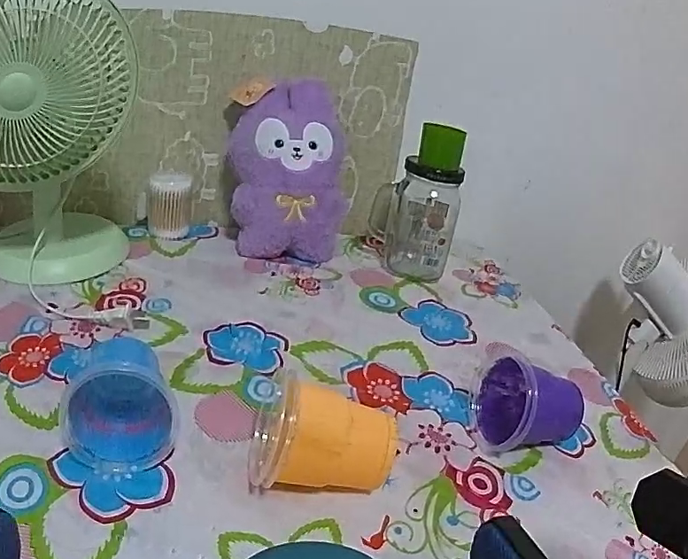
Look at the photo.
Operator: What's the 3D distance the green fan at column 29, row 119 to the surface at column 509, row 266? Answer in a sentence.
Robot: The green fan at column 29, row 119 and the surface at column 509, row 266 sit about 0.73 meters from each other.
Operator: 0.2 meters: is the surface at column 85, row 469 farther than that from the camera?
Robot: yes
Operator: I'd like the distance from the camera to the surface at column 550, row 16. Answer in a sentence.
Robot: The distance from the camera to the surface at column 550, row 16 is 0.71 meters.
